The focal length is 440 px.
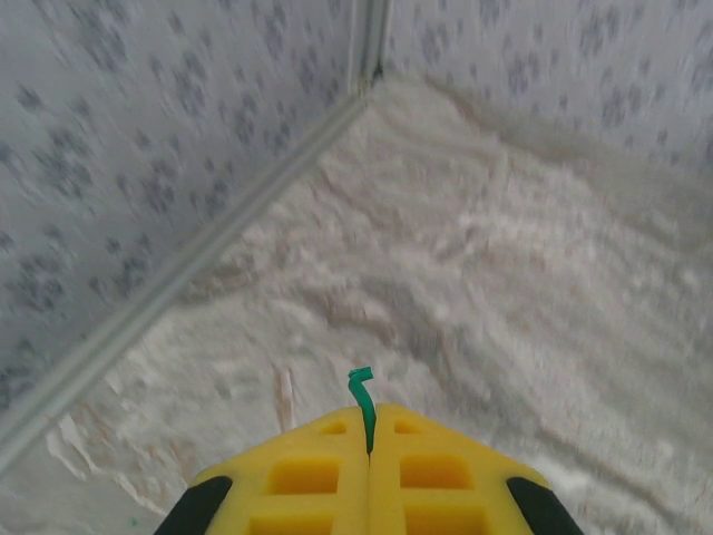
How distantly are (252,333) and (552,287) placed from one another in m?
0.249

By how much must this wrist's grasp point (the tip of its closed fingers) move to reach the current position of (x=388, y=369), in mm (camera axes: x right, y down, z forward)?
(18, 38, 221)

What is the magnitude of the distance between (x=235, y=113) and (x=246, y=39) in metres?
0.064

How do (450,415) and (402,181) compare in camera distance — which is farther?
(402,181)

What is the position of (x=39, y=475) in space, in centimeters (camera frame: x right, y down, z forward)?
(-19.0, 12.2, 25.5)

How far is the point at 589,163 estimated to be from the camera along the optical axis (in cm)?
47.7

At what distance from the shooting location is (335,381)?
306mm

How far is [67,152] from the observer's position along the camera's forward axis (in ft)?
0.901

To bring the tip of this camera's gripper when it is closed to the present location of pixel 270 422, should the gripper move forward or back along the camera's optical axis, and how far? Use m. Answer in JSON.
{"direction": "forward", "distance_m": 0.192}

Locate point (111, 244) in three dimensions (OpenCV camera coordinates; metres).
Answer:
(-0.197, -0.019, 0.341)

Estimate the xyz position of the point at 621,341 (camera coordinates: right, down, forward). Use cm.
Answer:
(20.5, 5.8, 34.4)

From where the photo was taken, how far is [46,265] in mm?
296

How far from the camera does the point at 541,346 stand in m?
0.336

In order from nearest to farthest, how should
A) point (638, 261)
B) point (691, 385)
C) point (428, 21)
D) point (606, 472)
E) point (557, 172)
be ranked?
point (606, 472)
point (691, 385)
point (638, 261)
point (557, 172)
point (428, 21)

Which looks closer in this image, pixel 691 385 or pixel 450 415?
pixel 450 415

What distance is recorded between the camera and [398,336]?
33.1 cm

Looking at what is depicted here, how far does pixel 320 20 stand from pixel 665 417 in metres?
0.485

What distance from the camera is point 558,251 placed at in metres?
0.395

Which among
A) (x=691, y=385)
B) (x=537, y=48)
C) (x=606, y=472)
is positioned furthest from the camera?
(x=537, y=48)

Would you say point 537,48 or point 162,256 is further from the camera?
point 537,48

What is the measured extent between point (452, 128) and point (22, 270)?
418mm

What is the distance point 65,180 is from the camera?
0.922 ft

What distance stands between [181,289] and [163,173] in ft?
0.325

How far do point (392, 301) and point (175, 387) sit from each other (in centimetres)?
16.9

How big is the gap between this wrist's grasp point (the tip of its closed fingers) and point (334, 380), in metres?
0.219

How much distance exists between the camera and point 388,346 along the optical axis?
1.066 feet

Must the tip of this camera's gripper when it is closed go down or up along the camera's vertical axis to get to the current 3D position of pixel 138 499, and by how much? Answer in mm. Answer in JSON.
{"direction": "down", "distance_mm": 100}
